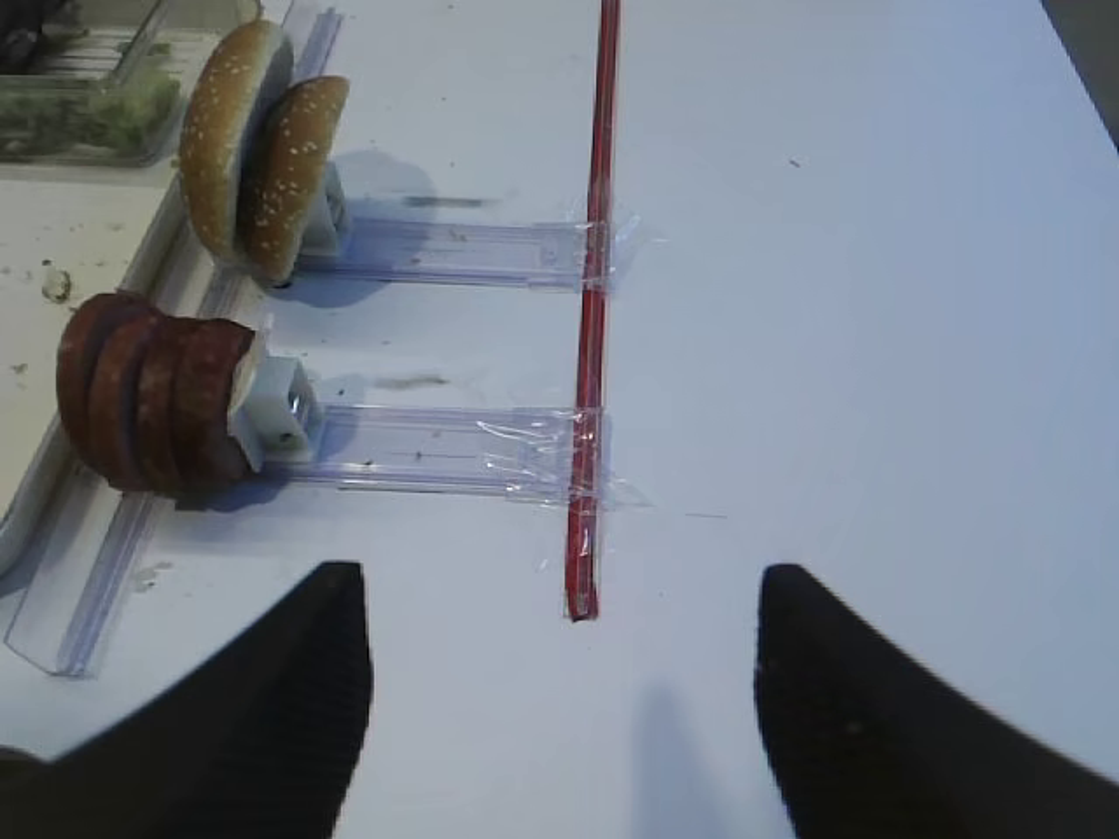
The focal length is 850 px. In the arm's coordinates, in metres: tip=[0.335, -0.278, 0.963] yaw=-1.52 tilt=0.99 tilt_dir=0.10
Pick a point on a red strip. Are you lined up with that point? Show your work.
Red strip: at (591, 350)
Spot straight below the gripper: (601, 827)
Offset right in the image ~ 0.000 m
Offset up in the image ~ 0.184 m
Image right, in the arm's axes = (cos(yaw), sin(yaw)) = (cos(-1.52), sin(-1.52)) = (0.051, -0.999)
Image up, in the arm's axes = (-sin(yaw), cos(yaw)) = (0.999, 0.051)
Move = offset right * image right + offset up * image up = 0.000 * (0.051, -0.999) + 0.184 * (0.999, 0.051) = (0.184, 0.009) m
Goal = tip + move = (0.335, -0.278) + (0.184, 0.009) = (0.519, -0.269) m
Distance to move = sqrt(0.184**2 + 0.009**2) = 0.184 m
Lined up (within 0.02 m)? 0.184 >= 0.02, so no
